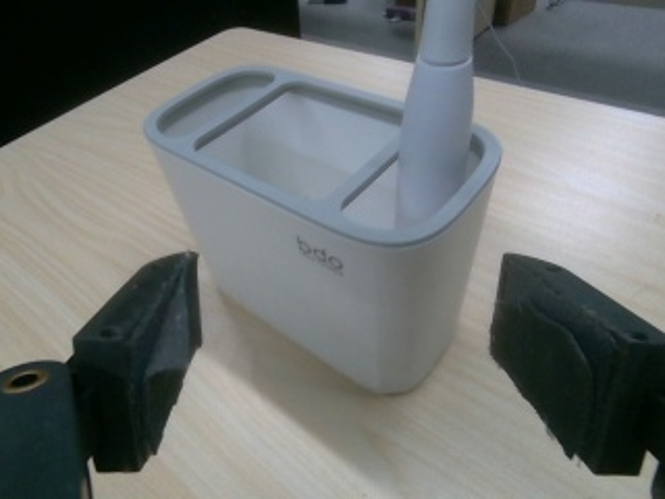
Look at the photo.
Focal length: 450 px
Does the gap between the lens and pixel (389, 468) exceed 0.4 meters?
no
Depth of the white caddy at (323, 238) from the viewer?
0.152 meters
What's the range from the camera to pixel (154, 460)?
0.209 meters
